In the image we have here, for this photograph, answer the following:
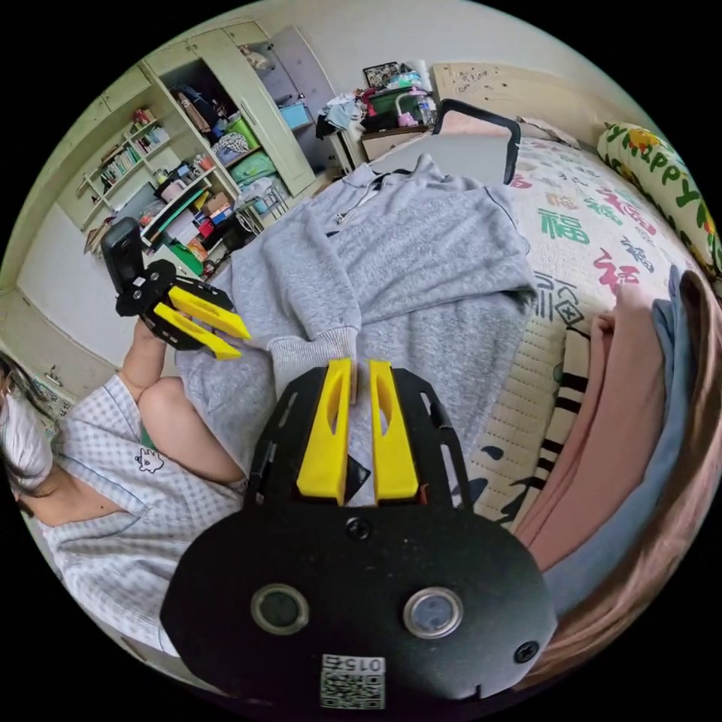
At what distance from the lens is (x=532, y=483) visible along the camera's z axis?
5.46 inches

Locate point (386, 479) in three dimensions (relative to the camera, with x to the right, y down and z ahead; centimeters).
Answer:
(0.7, 3.5, 6.2)

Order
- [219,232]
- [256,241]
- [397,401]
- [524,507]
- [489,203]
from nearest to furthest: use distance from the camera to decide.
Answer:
1. [397,401]
2. [524,507]
3. [489,203]
4. [256,241]
5. [219,232]

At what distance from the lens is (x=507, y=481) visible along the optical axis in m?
0.150

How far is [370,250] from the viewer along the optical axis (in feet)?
0.969

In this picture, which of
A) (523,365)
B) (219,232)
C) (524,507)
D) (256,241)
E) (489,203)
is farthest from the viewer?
(219,232)

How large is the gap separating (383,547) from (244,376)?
299mm

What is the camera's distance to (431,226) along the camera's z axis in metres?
0.287

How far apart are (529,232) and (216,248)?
298.9 centimetres

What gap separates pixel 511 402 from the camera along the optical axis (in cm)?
17.7

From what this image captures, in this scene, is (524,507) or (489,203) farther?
(489,203)

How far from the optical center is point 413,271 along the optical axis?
254 mm

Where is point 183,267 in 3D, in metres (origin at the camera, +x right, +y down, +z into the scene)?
(-1.749, -0.975, 1.482)

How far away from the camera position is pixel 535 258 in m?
0.227

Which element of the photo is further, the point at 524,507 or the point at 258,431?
the point at 258,431

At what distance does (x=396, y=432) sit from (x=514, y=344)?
0.591 ft

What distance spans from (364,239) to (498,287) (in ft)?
0.760

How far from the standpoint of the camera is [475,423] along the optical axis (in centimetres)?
16.4

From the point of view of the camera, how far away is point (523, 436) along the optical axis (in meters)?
0.160

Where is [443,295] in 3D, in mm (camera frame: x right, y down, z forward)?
(87, -79, 215)

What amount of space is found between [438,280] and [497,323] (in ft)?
0.276

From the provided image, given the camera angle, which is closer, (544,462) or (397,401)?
(397,401)

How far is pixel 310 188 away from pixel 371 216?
2.600m
